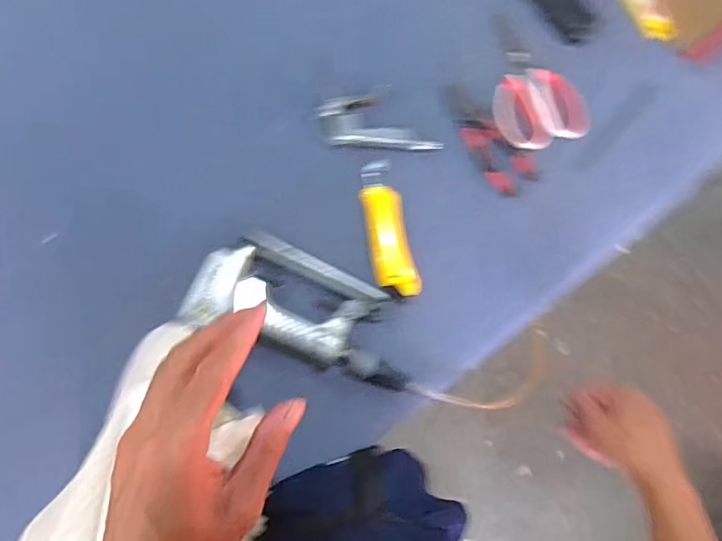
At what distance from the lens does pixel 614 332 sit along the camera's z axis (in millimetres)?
1409

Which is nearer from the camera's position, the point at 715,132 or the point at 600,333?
the point at 715,132

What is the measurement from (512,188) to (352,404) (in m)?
0.33

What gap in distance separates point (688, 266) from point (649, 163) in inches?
36.60

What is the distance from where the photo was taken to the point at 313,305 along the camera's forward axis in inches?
21.85

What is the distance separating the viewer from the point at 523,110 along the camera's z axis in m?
0.61

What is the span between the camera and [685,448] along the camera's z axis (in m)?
1.40

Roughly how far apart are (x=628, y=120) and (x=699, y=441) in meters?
1.18

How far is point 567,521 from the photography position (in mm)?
1279

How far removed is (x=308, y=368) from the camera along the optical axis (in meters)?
0.54

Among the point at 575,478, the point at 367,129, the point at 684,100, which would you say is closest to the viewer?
the point at 367,129

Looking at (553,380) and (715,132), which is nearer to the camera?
(715,132)

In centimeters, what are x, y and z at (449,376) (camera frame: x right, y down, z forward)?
(10.9, 13.1, 60.1)

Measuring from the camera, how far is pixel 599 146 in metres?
0.64

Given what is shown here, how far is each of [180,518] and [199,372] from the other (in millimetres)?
68

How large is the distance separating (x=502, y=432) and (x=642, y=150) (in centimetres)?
91.3

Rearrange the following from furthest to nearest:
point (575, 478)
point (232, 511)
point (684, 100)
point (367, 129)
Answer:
point (575, 478)
point (684, 100)
point (367, 129)
point (232, 511)

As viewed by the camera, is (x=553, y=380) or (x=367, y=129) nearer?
(x=367, y=129)

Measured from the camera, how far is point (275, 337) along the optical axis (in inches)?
20.73

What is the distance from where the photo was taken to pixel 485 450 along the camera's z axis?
132.8cm

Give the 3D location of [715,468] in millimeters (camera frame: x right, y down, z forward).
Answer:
(986, 551, 1351)

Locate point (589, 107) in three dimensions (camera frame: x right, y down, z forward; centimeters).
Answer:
(29.9, -21.3, 63.7)

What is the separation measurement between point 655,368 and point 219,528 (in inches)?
58.79
